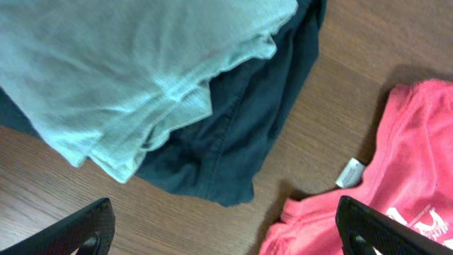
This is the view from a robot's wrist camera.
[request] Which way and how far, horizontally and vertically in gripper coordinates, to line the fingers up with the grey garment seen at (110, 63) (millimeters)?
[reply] 71 mm to the left / 46 mm up
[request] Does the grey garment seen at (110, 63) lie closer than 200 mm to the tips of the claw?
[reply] yes
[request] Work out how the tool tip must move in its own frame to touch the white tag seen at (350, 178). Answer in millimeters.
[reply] 131 mm to the right / 83 mm down / 125 mm forward
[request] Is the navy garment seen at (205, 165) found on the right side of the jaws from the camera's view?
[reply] no
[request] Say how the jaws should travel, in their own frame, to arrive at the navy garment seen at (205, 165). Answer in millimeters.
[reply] 17 mm to the left / 40 mm down / 88 mm forward
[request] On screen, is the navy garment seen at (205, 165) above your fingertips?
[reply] yes
